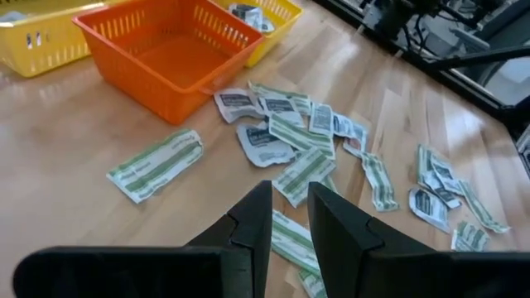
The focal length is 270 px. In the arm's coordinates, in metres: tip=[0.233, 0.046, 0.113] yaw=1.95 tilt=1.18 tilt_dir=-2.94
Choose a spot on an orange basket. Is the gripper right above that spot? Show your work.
Orange basket: at (171, 46)
Going straight down, the gripper lands at: (217, 288)
Gap right in the picture ≈ -0.097 m
Gap up in the picture ≈ 0.251 m
Picture right, in the arm's axes = (cos(yaw), sin(yaw)) = (cos(1.95), sin(1.95)) = (-0.370, 0.929)
Picture up, in the arm's axes = (-sin(yaw), cos(yaw)) = (-0.929, -0.370)
Move = gap right × picture right + gap up × picture up = -0.097 × (-0.370, 0.929) + 0.251 × (-0.929, -0.370) = (-0.197, -0.183) m
New position = tip + move = (0.233, 0.046) + (-0.197, -0.183) = (0.036, -0.137) m
Length of the move = √((-0.197)² + (-0.183)²) = 0.269 m
Lined up (within 0.02 m)? 0.269 ≥ 0.02, so no
